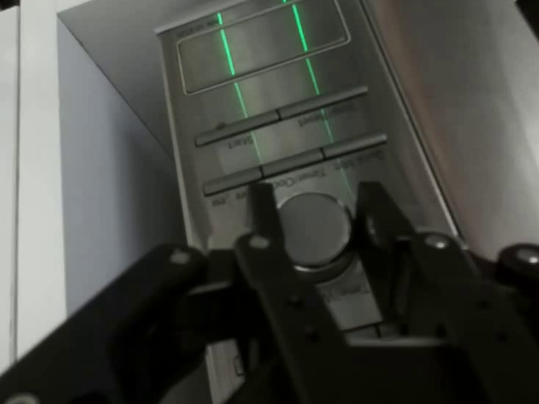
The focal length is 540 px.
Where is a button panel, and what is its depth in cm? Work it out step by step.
Pixel: (255, 53)
Endpoints: (174, 132), (400, 98)
Size in the image = sqrt((400 - 174)^2 + (132 - 98)^2) = 229 px
True size: about 8.7 cm
Distance = focal length * true size / size in the image = 540 * 8.7 / 229 = 20.5 cm
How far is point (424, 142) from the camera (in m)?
0.184
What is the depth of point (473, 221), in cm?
16.8
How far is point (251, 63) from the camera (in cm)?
22.0
